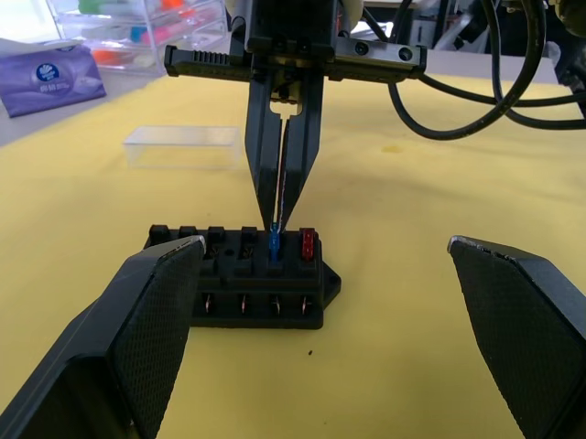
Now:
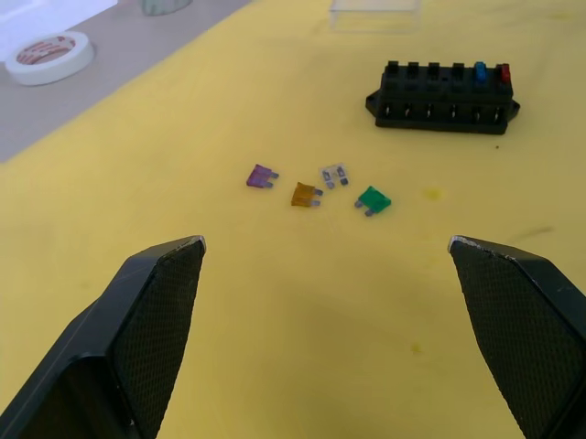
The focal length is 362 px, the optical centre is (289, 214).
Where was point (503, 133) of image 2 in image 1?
[319, 326]
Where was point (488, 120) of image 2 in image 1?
[296, 309]
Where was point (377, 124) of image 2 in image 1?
hidden
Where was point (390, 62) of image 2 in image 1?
[154, 227]
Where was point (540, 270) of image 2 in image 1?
on the gripper
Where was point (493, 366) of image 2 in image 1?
on the gripper
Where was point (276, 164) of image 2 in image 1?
out of view
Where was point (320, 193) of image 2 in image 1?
out of view
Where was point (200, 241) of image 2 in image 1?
on the gripper
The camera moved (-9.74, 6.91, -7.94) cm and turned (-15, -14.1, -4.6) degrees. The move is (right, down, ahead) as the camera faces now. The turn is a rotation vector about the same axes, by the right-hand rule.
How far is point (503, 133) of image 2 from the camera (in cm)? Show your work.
Match in image 1: (319, 326)
Lens distortion: small
Without the rotation = (319, 326) rotated by (15, 14.1, 4.6) degrees = (404, 236)
Disparity in y = 236 - 133 = 103 px
Pixels from centre = 236 - 214 = 22 px
Depth = (focal length * move down - pixels from centre * move ahead) / disparity = (362 * 6.91 - 22 * (-7.94)) / 103 = (2501.42 - (-174.68)) / 103 = 2676.1 / 103 = 26.0 cm
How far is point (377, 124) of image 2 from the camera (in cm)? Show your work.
Match in image 1: hidden, so can't triangulate
Depth: about 27.7 cm
